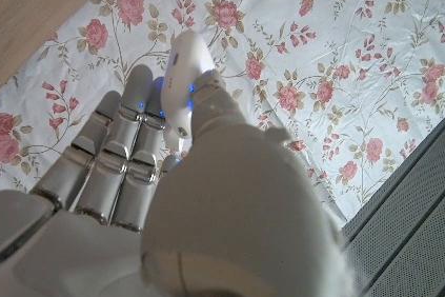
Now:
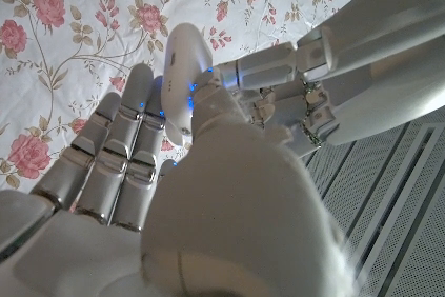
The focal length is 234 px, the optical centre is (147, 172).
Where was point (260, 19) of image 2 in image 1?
[352, 12]
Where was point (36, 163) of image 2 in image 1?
hidden
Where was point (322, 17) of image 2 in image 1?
[437, 8]
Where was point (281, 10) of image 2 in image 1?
[381, 0]
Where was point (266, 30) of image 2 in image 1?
[359, 24]
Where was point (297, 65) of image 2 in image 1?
moved
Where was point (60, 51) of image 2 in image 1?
[136, 47]
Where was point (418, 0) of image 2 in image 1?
out of view
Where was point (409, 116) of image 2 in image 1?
out of view
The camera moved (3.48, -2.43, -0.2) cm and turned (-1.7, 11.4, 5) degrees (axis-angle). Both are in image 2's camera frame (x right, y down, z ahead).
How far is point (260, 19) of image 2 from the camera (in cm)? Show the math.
Match in image 1: (352, 12)
Lens distortion: small, but non-square pixels can throw off triangulation
Depth by eye ≈ 65.0 cm
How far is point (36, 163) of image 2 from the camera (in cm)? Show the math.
Match in image 1: hidden, so can't triangulate
Depth by eye ≈ 50.7 cm
